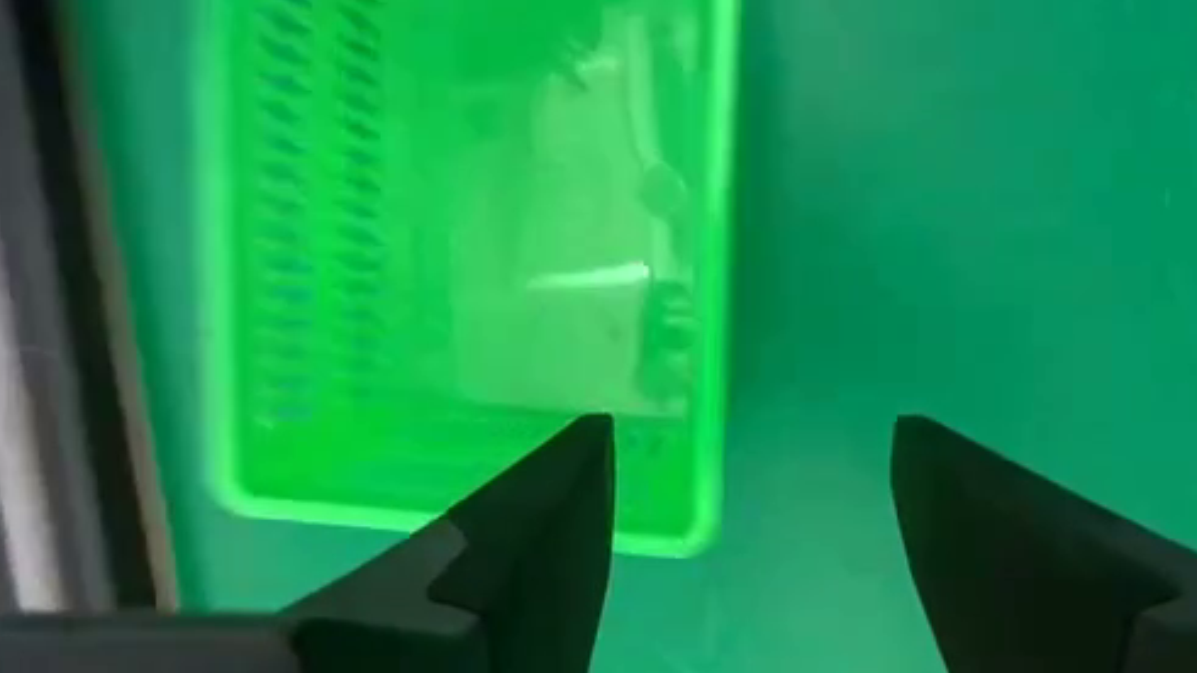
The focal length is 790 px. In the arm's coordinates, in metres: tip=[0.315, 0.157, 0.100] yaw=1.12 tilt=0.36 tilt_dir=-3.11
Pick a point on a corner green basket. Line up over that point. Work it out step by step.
Corner green basket: pixel (469, 59)
Spot straight below the gripper: (794, 383)
Offset right in the image: about -0.087 m
Offset up in the image: about 0.087 m
Image right, in the arm's axes = (cos(yaw), sin(yaw)) = (cos(1.12), sin(1.12)) = (0.436, 0.900)
Image up, in the arm's axes = (-sin(yaw), cos(yaw)) = (-0.900, 0.436)
Move = offset right * image right + offset up * image up = -0.087 * (0.436, 0.900) + 0.087 * (-0.900, 0.436) = (-0.116, -0.040) m
Target = tip + move = (0.315, 0.157) + (-0.116, -0.040) = (0.199, 0.117) m
Distance to move = sqrt((-0.116)^2 + (-0.040)^2) = 0.123 m
Lined up already (within 0.02 m)? 0.123 >= 0.02, so no
